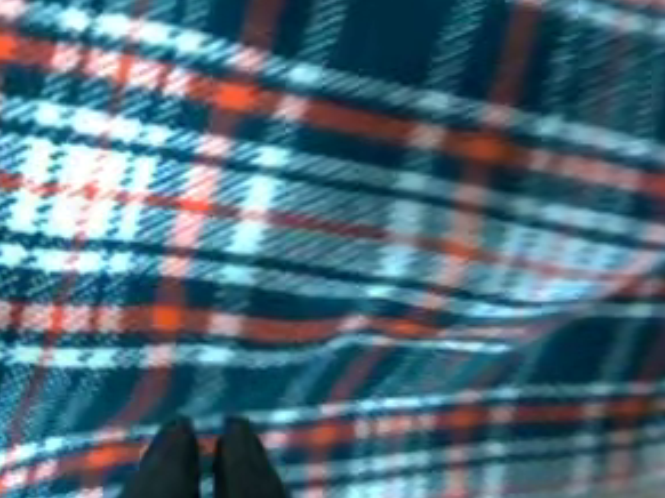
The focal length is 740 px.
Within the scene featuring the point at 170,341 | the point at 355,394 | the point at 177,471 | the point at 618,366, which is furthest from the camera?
the point at 618,366

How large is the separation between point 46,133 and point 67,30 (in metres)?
0.016

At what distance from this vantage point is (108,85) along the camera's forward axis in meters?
0.109

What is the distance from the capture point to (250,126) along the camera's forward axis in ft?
0.401

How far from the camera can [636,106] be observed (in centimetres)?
14.7

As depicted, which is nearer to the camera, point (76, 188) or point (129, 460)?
point (76, 188)

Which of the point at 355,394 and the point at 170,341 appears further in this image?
the point at 355,394

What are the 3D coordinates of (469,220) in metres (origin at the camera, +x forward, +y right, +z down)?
(0.142, 0.025, -0.006)

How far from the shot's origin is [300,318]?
5.52 inches

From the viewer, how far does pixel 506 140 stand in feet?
0.457

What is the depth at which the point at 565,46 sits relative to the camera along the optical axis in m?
0.138

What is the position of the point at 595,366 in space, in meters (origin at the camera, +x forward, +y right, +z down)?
(0.194, 0.062, 0.028)

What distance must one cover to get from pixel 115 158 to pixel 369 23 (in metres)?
0.048

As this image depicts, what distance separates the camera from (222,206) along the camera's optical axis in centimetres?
12.6

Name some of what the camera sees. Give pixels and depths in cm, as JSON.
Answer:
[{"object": "plaid", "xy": [236, 119], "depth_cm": 12.1}]

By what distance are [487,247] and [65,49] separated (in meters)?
0.085

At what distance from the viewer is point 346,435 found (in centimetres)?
17.1
